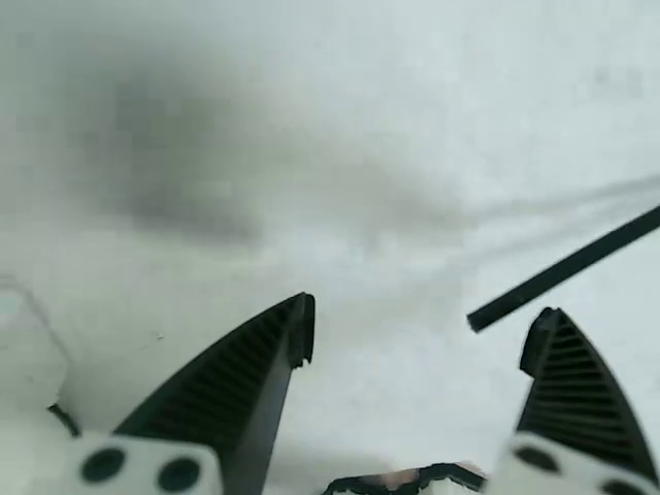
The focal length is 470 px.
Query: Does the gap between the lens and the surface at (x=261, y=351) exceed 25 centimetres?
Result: Nope
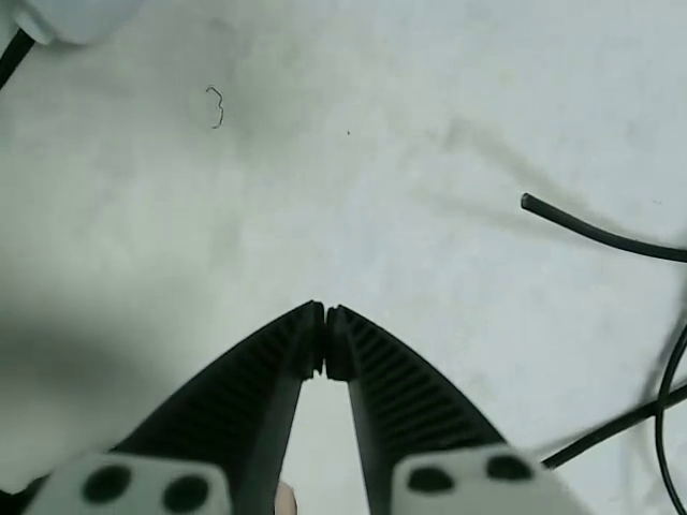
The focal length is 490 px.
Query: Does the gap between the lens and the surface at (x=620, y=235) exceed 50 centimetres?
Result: Nope
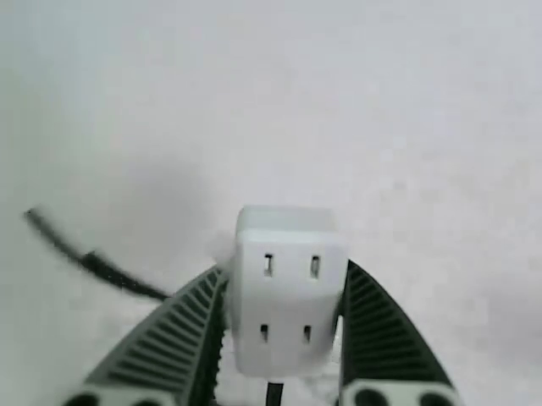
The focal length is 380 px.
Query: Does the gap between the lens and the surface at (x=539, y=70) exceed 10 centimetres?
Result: Yep
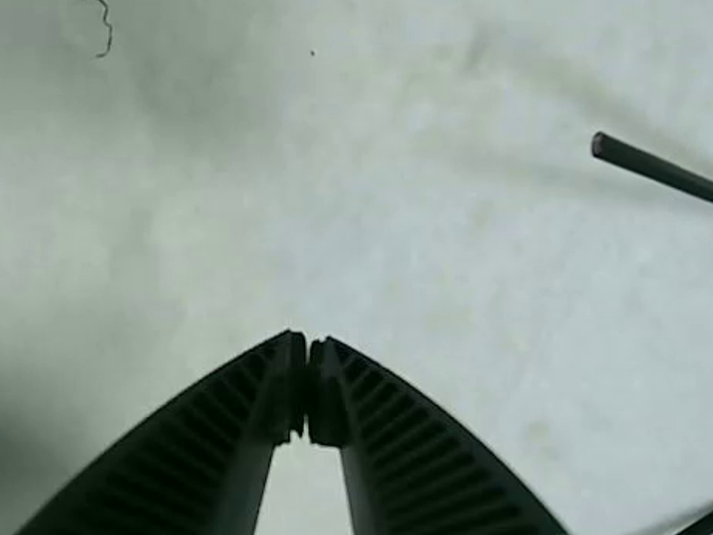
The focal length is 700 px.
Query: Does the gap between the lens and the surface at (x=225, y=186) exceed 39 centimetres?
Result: Nope
